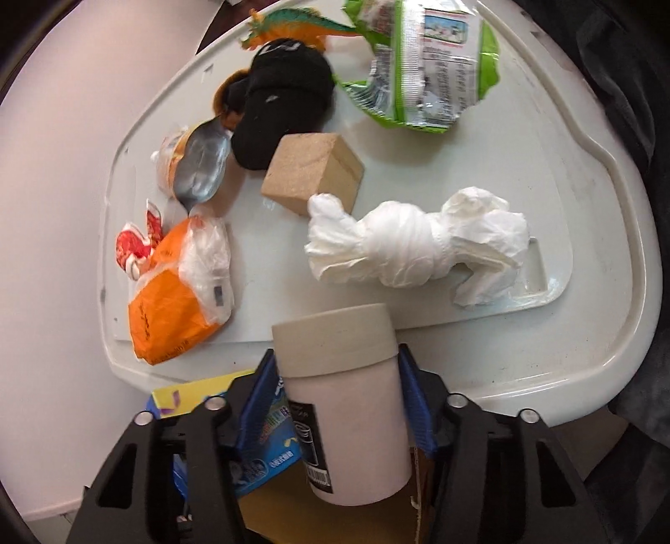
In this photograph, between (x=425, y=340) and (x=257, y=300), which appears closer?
(x=425, y=340)

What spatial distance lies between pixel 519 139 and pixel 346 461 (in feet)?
0.549

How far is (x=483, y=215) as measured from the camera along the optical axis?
77 millimetres

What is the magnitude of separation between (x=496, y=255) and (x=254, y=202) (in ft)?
0.474

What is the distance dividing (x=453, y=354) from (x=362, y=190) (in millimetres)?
95

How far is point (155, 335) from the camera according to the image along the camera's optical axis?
0.438 feet

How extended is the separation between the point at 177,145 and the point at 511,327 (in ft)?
0.683

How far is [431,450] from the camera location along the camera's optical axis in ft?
0.198

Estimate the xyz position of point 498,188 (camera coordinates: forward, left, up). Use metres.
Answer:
(0.099, -0.077, 0.049)

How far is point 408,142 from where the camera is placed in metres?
0.117

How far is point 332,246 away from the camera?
9.2cm

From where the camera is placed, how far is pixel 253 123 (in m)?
0.123

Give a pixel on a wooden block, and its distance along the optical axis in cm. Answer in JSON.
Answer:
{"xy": [312, 171], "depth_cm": 10.1}

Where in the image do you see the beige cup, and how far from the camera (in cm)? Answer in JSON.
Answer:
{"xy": [348, 396], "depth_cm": 7.9}

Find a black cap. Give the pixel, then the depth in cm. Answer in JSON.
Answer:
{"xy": [284, 100], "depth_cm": 11.0}

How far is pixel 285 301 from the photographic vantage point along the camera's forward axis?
0.147m

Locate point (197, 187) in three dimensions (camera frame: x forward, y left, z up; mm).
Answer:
(129, 85, 63)

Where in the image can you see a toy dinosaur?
(293, 29)

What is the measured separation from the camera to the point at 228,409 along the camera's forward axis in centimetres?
7.1

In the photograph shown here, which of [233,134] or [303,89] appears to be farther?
[233,134]

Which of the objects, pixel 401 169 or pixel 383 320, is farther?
pixel 401 169

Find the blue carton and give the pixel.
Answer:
(268, 451)
